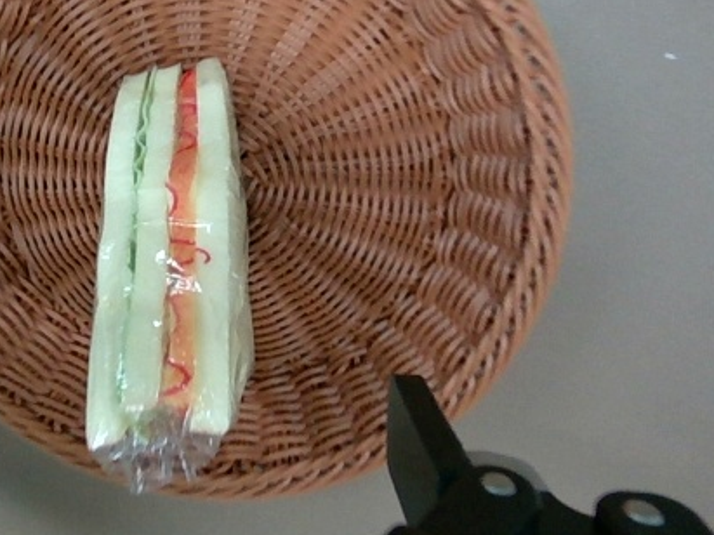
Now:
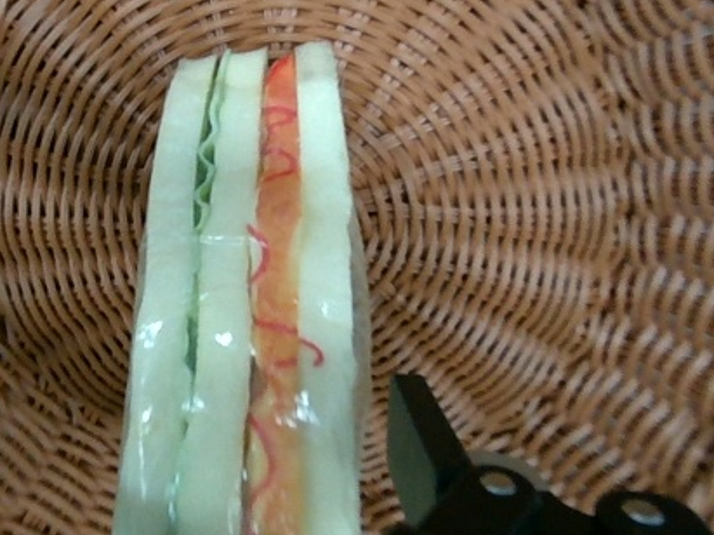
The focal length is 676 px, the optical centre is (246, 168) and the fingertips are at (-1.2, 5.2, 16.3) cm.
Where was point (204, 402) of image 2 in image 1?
[139, 288]
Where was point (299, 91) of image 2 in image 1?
[198, 92]
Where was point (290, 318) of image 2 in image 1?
[191, 236]
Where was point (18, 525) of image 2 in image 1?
[47, 398]
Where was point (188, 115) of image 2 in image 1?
[129, 114]
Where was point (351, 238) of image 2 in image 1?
[230, 185]
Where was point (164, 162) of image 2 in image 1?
[114, 146]
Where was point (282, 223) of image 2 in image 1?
[184, 178]
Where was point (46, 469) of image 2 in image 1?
[63, 363]
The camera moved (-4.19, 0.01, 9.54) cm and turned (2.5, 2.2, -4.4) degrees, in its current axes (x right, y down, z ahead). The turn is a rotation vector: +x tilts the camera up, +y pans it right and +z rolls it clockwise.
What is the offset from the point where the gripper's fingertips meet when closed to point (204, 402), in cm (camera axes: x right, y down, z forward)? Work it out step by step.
Same point in image 1: (139, 288)
Lens distortion: small
With the camera's turn undone = (139, 288) rotated by (-2.5, -2.2, 4.4) degrees = (101, 310)
Disparity in x = 101 - 204 = -103 px
Pixels from centre = 101 - 246 = -145 px
Depth = (focal length * move right - pixels from centre * move ahead) / disparity = (676 * (-4.19) - (-145) * 9.54) / (-103) = (-2832.44 - (-1383.3)) / (-103) = -1449.14 / (-103) = 14.1 cm
Right of the camera = (x - centre x) * depth / focal length = (204 - 246) * 14.1 / 676 = -0.9 cm
Down from the camera = (y - centre y) * depth / focal length = (402 - 168) * 14.1 / 676 = 4.9 cm
From the fingertips = (right, down, depth) - fingertips = (-0.9, 4.9, 14.1) - (-1.2, 5.2, 16.3) = (0.3, -0.3, -2.2) cm
If I closed now, would that point be between the fingertips? yes
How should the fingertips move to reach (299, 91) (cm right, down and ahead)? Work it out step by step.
Same point in image 1: (198, 92)
Lens distortion: small
With the camera's turn undone = (198, 92) rotated by (-2.5, -2.2, 4.4) degrees = (177, 117)
Disparity in x = 177 - 299 = -122 px
Pixels from centre = 177 - 246 = -69 px
Depth = (focal length * move right - pixels from centre * move ahead) / disparity = (676 * (-4.19) - (-69) * 9.54) / (-122) = (-2832.44 - (-658.26)) / (-122) = -2174.18 / (-122) = 17.8 cm
Right of the camera = (x - centre x) * depth / focal length = (299 - 246) * 17.8 / 676 = 1.4 cm
Down from the camera = (y - centre y) * depth / focal length = (91 - 168) * 17.8 / 676 = -2.0 cm
From the fingertips = (right, down, depth) - fingertips = (1.4, -2.0, 17.8) - (-1.2, 5.2, 16.3) = (2.6, -7.2, 1.5) cm
If I closed now, would that point be between the fingertips? no
